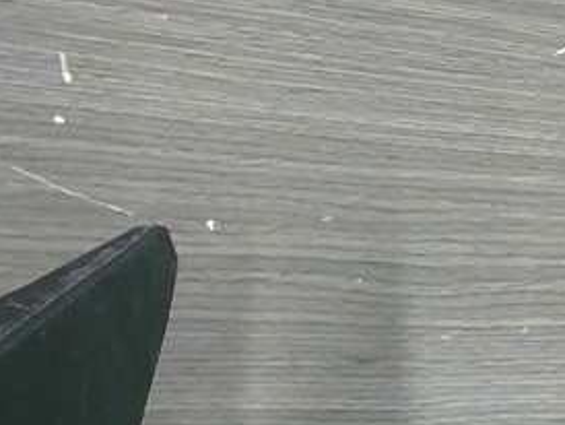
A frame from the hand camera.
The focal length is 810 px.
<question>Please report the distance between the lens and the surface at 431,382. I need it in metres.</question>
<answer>Depth: 0.251 m.</answer>
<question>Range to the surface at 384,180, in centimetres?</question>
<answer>26.9 cm, roughly.</answer>
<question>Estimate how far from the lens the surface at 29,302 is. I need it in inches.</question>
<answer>The surface at 29,302 sits about 4.4 in away.</answer>
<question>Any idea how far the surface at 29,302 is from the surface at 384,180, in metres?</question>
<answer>roughly 0.172 m</answer>
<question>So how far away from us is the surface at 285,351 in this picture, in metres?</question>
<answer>Approximately 0.246 m.</answer>
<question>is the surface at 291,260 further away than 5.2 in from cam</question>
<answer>yes</answer>
